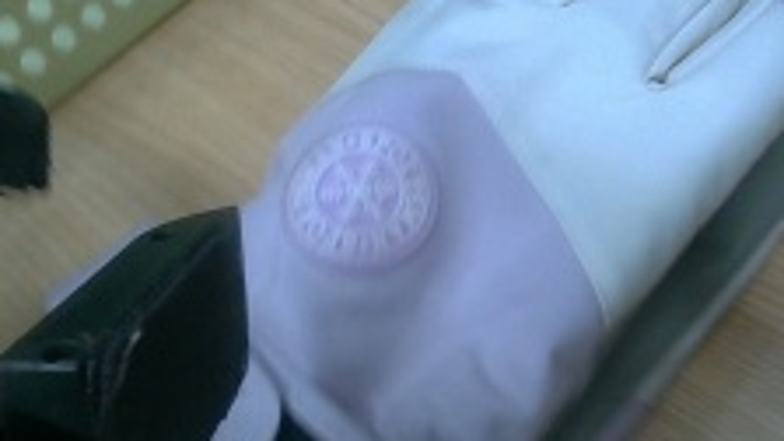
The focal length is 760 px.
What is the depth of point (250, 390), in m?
0.13
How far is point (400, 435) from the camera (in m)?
0.12
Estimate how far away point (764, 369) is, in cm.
18.5
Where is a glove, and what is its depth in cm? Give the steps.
Location: (547, 124)
Edge pixels: (299, 126), (594, 362)
Apparent span = √((594 − 299)² + (362 − 126)²) = 378 px
Real span ≈ 7.5 cm
Distance = focal length × real span ÷ apparent span = 760 × 7.5 ÷ 378 = 15.1 cm
